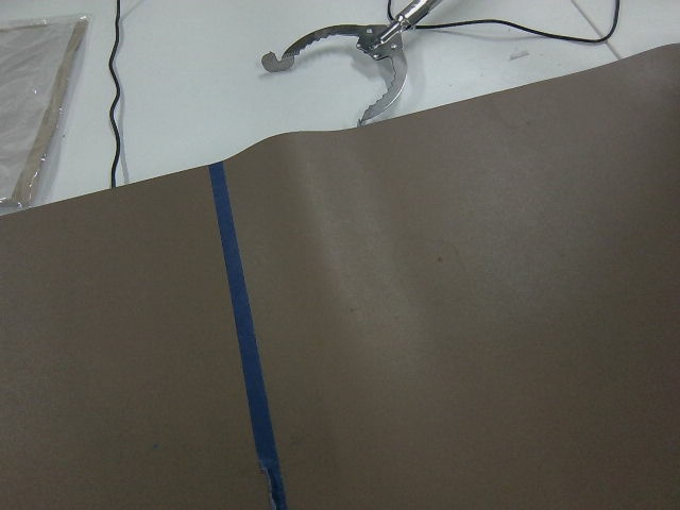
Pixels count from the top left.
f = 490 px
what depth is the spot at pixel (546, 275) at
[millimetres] 286 mm
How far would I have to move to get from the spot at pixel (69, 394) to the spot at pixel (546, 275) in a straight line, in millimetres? 277 mm
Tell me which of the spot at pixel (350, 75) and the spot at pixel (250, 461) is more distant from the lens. the spot at pixel (350, 75)
